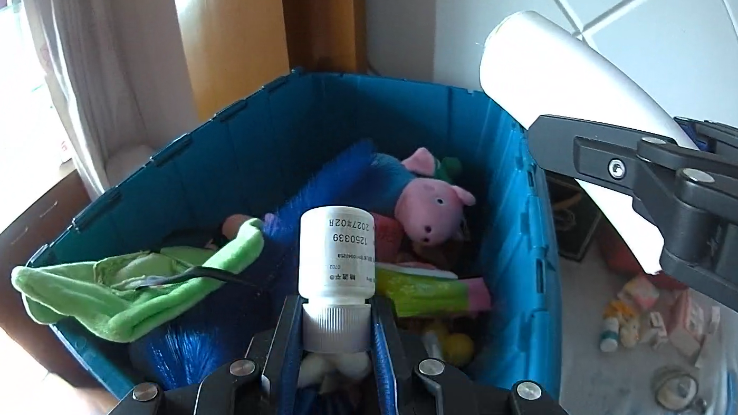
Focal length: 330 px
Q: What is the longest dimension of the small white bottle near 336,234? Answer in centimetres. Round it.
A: 5 cm.
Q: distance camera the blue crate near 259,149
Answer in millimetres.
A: 469 mm.
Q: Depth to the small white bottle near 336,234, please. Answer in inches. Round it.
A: 4 in.
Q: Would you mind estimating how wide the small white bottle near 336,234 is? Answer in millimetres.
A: 26 mm.
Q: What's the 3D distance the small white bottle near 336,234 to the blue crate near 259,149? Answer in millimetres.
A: 393 mm.
